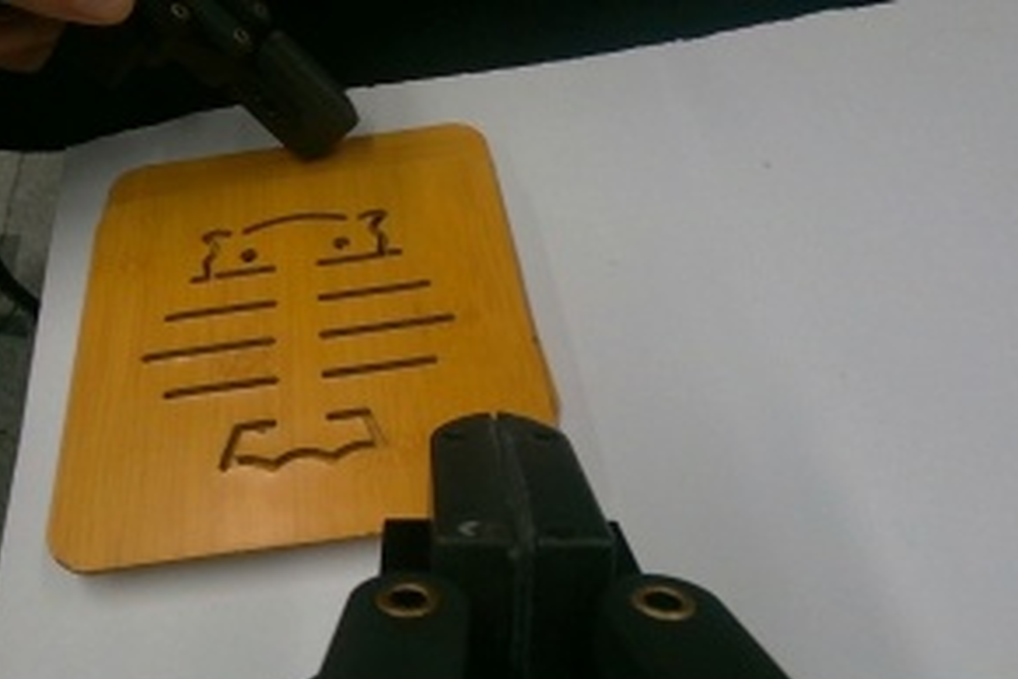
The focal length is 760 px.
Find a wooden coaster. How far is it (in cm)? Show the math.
Location: (306, 313)
Opposite edges: (76, 376), (527, 313)
Size in the image = sqrt((527 - 76)^2 + (376 - 313)^2) = 455 px
Actual size ≈ 14.0 cm
Depth = focal length * actual size / size in the image = 760 * 14.0 / 455 = 23.4 cm
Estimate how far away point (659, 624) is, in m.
0.068
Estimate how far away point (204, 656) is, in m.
0.196
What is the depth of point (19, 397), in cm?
110.9
